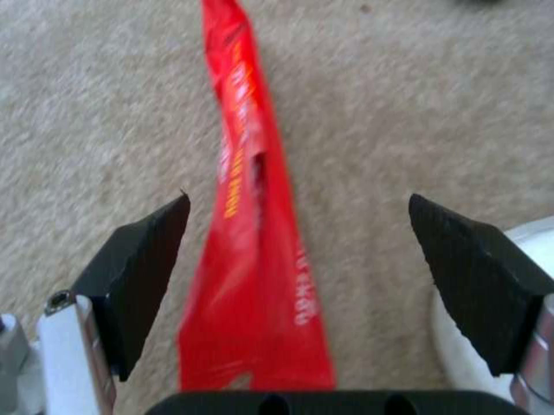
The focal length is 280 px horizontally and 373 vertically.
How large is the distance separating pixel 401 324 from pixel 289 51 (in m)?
0.192

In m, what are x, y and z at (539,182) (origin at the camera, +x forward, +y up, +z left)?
(0.161, 0.011, -0.156)

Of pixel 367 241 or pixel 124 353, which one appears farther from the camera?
pixel 367 241

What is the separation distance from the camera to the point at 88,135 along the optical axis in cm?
22.4

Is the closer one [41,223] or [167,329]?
[167,329]

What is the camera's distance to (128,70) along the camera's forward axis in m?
0.262

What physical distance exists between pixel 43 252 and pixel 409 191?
0.232m

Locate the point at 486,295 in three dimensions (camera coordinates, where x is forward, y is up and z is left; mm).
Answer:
(81, -20, -63)

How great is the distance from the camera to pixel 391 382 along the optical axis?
12.3 centimetres

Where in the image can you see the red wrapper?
(254, 247)

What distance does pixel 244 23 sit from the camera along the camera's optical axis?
0.199 metres

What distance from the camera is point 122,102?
240 mm

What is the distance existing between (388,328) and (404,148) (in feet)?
0.307

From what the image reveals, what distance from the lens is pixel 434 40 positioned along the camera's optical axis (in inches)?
9.22

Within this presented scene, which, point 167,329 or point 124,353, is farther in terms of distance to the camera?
point 167,329

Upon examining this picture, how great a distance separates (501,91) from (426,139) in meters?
0.071

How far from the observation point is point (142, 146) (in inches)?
8.30

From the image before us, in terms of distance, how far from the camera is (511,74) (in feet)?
0.676
